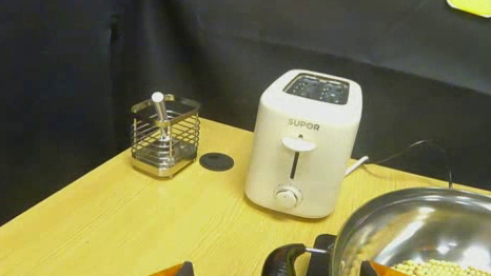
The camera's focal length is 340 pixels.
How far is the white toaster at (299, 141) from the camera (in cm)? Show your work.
Actual size ≈ 11.7 cm
Opposite edges: (254, 132), (351, 153)
Size in the image = √((351 − 254)² + (153 − 132)²) = 99 px
Depth = focal length × actual size ÷ size in the image = 340 × 11.7 ÷ 99 = 40.2 cm
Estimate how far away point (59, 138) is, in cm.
62.7
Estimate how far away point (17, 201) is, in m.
0.543
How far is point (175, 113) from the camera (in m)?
0.426
